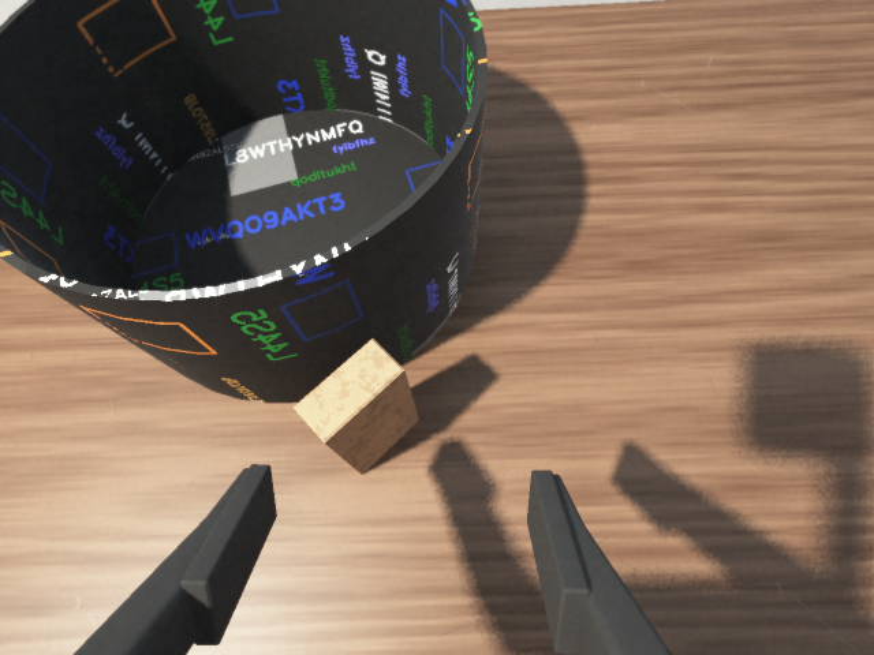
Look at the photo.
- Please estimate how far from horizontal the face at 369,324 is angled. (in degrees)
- 90 deg
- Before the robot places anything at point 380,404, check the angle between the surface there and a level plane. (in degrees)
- 90 deg
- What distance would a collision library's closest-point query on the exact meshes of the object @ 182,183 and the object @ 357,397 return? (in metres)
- 0.010 m
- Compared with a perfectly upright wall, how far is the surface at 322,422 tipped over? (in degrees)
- 90 deg
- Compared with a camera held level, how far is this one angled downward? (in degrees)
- 65 deg
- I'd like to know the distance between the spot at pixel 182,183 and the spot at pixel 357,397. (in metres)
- 0.196 m
